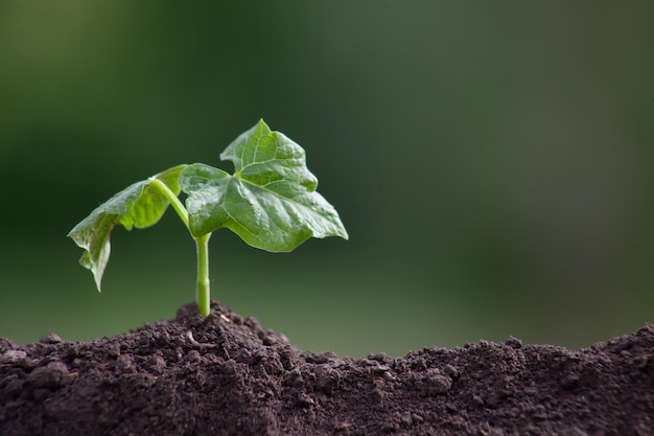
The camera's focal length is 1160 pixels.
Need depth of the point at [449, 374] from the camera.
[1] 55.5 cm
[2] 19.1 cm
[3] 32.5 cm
3

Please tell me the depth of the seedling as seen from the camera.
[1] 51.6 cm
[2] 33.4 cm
2

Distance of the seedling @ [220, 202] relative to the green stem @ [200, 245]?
2.1 cm

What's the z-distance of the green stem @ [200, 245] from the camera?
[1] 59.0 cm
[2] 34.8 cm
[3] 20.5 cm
2

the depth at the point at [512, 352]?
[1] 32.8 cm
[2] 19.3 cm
1

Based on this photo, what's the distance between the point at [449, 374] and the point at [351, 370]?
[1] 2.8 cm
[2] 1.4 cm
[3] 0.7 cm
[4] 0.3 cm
1

